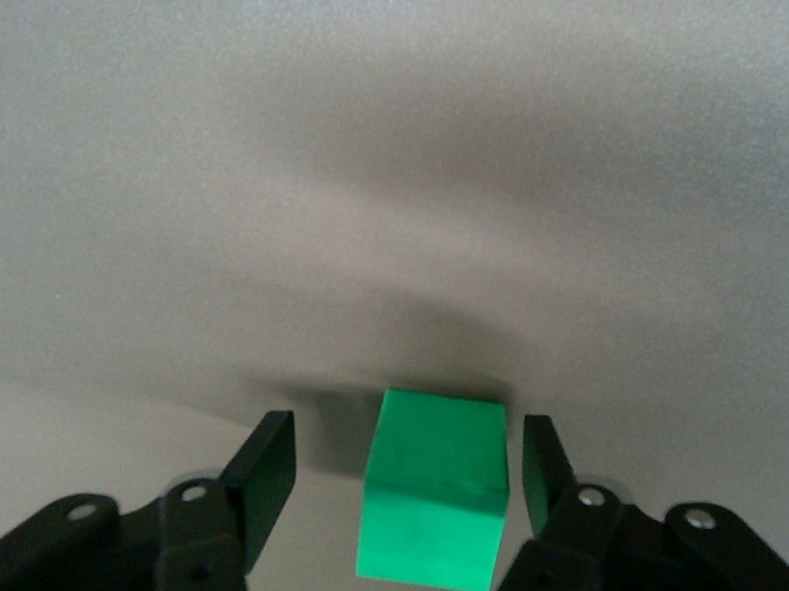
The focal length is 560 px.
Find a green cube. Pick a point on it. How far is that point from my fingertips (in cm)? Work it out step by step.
Where the fingertips would meet: pixel (407, 462), depth ~ 16.4 cm
Green cube: pixel (436, 490), depth ~ 12.7 cm
Forward = object depth - fingertip depth = 12.7 - 16.4 = -3.7 cm
Right of the fingertips ~ 0.9 cm
Down from the fingertips ~ -0.8 cm
Total distance = sqrt(forward**2 + right**2 + down**2) = sqrt((-3.7)**2 + 0.9**2 + (-0.8)**2) = 3.9 cm
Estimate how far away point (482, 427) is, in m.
0.146
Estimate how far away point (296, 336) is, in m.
0.152
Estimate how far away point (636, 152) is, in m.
0.127
